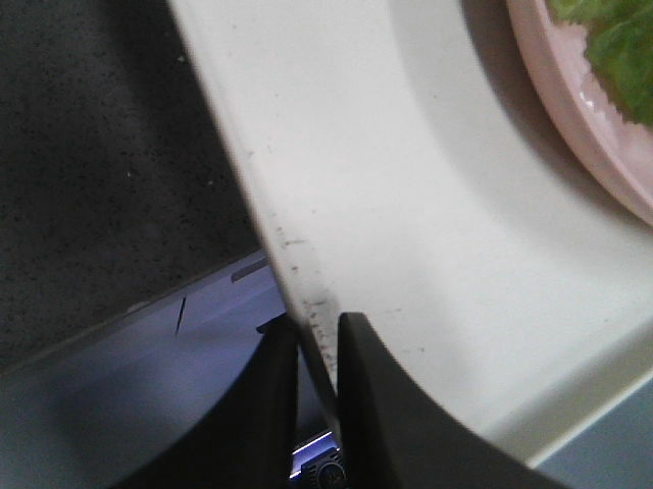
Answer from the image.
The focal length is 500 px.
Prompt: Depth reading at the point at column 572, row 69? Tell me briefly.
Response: The point at column 572, row 69 appears at a camera distance of 159 millimeters.

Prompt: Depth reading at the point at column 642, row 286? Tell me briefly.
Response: The point at column 642, row 286 appears at a camera distance of 170 millimeters.

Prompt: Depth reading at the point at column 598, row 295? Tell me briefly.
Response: The point at column 598, row 295 appears at a camera distance of 165 millimeters.

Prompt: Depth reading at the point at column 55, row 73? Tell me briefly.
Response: The point at column 55, row 73 appears at a camera distance of 248 millimeters.

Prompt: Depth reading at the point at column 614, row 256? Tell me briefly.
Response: The point at column 614, row 256 appears at a camera distance of 168 millimeters.

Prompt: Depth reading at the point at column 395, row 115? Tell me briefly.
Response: The point at column 395, row 115 appears at a camera distance of 146 millimeters.

